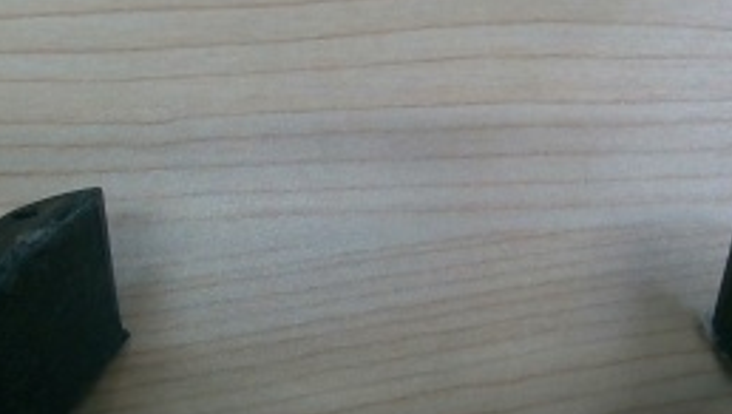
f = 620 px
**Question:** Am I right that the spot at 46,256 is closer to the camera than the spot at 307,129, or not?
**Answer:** Yes.

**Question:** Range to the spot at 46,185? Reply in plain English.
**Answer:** The spot at 46,185 is at a depth of 4.4 inches.

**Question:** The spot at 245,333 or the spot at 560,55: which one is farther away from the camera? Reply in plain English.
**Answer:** Of the spot at 245,333 and the spot at 560,55, the more distant from the viewpoint is the spot at 560,55.

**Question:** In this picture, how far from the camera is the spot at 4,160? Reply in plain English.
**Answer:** The spot at 4,160 sits 4.5 inches from the camera.

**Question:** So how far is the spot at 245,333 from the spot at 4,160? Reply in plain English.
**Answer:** The spot at 245,333 and the spot at 4,160 are 2.3 inches apart.

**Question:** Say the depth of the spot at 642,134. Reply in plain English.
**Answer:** From the viewpoint of this photo, the spot at 642,134 is 4.6 inches away.

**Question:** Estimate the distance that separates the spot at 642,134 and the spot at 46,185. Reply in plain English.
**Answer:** The spot at 642,134 and the spot at 46,185 are 4.4 inches apart.

